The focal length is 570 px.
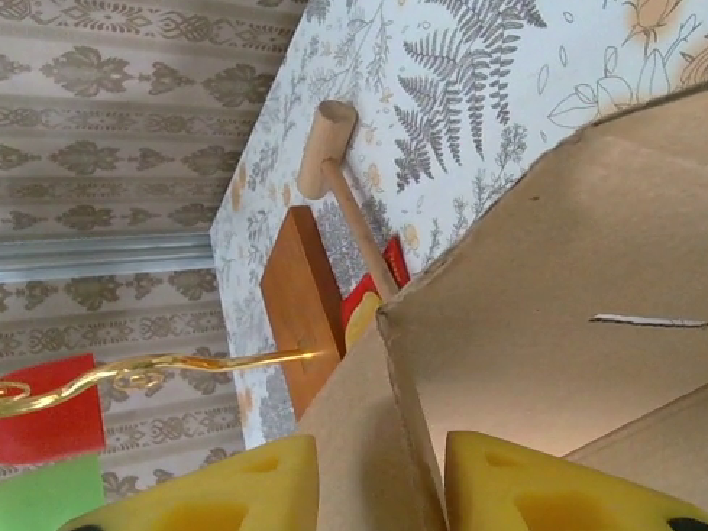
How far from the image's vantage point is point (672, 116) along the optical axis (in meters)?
0.073

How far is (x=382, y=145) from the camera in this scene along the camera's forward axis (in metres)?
0.363

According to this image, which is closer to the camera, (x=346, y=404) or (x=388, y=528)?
(x=388, y=528)

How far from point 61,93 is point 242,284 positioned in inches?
10.94

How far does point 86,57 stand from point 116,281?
0.403 meters

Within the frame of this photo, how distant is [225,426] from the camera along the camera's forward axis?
2.616ft

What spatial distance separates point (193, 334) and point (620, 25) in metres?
0.733

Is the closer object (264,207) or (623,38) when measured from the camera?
(623,38)

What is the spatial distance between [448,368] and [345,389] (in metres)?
0.024

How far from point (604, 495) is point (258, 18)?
49.0 centimetres

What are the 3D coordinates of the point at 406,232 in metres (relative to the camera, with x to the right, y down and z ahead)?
(0.032, -0.020, 0.346)

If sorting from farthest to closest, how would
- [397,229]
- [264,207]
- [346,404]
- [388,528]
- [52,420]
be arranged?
[264,207] → [52,420] → [397,229] → [346,404] → [388,528]

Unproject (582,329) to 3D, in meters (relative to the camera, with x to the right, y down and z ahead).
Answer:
(0.052, 0.014, 0.126)

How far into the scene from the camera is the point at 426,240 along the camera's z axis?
32.7 cm

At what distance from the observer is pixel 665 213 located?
9.2cm

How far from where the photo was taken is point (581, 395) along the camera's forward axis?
6.49 inches

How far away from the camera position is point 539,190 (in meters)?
0.083

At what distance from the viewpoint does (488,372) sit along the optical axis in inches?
5.30

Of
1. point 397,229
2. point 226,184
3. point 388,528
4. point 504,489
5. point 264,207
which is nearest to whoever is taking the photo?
point 504,489

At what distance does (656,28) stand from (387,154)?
0.189 m

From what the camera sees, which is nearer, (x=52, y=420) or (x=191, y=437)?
(x=52, y=420)

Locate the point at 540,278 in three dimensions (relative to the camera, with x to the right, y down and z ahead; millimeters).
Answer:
(35, 2, 104)

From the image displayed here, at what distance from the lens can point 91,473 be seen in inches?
14.96
